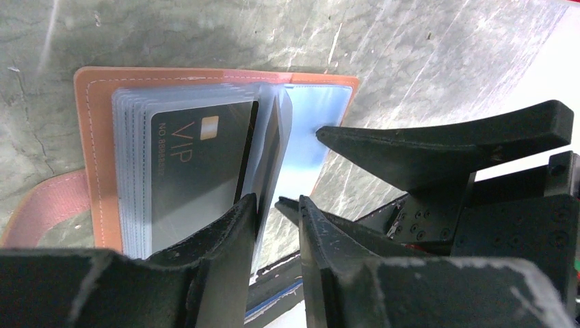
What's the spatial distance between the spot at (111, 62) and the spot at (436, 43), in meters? 0.262 meters.
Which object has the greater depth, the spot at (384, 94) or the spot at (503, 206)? The spot at (384, 94).
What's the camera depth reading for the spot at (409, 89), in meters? 0.278 meters.
